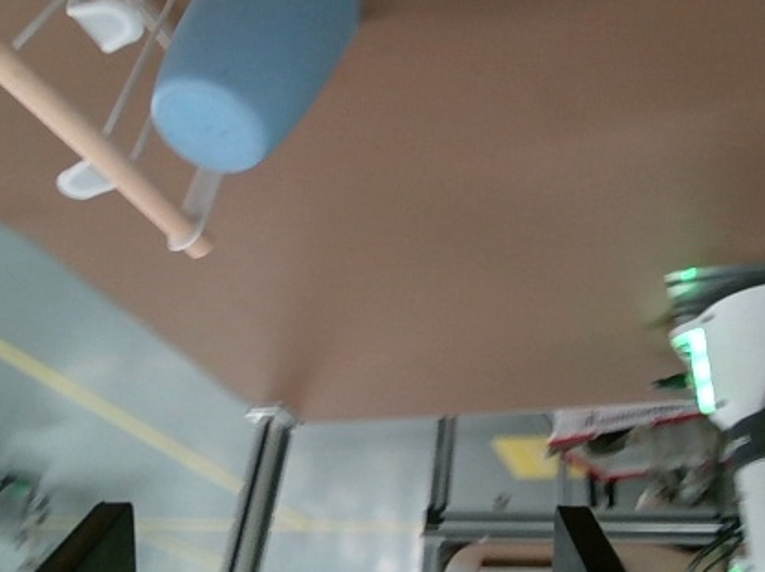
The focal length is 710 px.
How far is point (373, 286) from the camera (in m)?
0.679
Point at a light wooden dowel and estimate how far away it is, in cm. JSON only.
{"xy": [2, 68], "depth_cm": 26.8}
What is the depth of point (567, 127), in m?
0.470
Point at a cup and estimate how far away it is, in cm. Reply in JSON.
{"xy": [254, 44], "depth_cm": 29.8}
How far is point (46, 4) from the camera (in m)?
0.446
